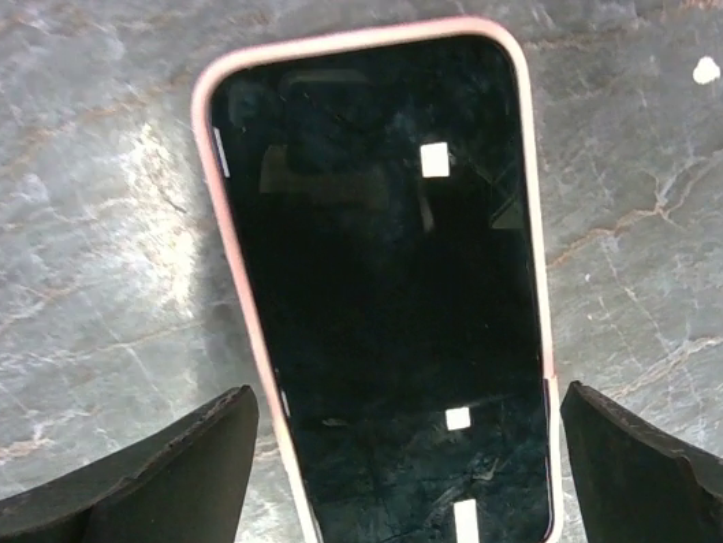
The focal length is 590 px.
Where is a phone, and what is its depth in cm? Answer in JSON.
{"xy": [366, 123], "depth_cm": 13.3}
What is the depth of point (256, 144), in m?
0.130
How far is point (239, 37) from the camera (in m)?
0.133
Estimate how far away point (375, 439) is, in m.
0.161
